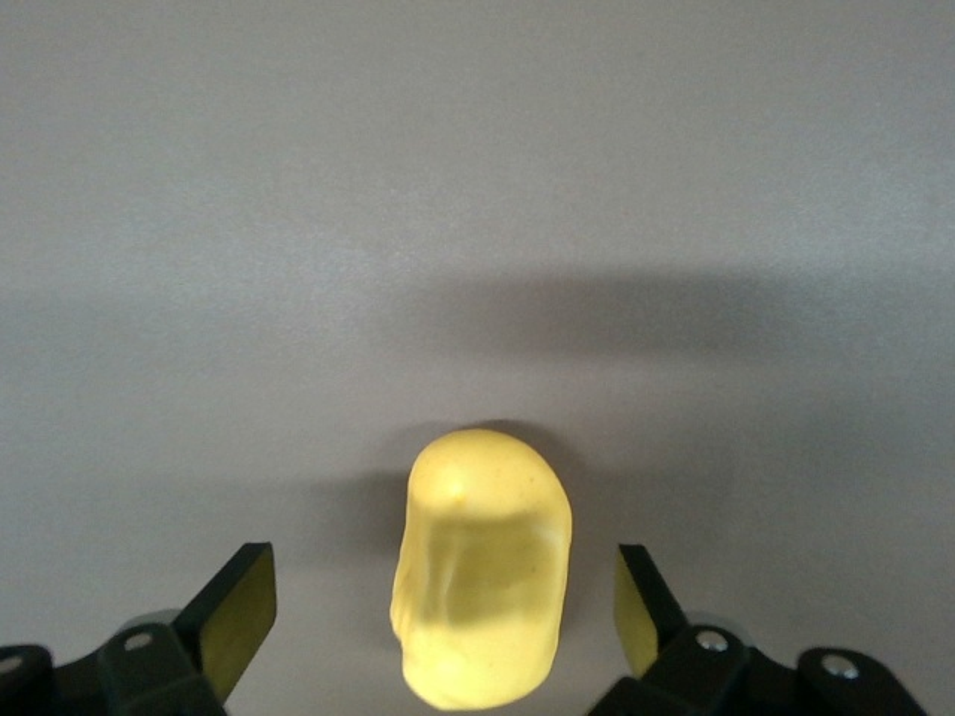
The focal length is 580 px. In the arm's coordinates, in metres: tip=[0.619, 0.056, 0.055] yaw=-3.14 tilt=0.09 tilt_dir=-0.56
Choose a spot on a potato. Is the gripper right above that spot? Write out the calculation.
Potato: at (481, 567)
Going straight down, the gripper lands at: (447, 579)
Gap right in the picture ≈ 0.010 m
Gap up in the picture ≈ 0.003 m
Picture right, in the arm's axes = (cos(yaw), sin(yaw)) = (cos(-3.14), sin(-3.14)) = (-1.000, -0.002)
Picture up, in the arm's axes = (-sin(yaw), cos(yaw)) = (0.002, -1.000)
Move = gap right × picture right + gap up × picture up = 0.010 × (-1.000, -0.002) + 0.003 × (0.002, -1.000) = (-0.010, -0.003) m
Goal = tip + move = (0.619, 0.056) + (-0.010, -0.003) = (0.609, 0.053) m
Distance to move = √((-0.010)² + (-0.003)²) = 0.010 m
Lined up (within 0.02 m)? 0.010 < 0.02, so yes
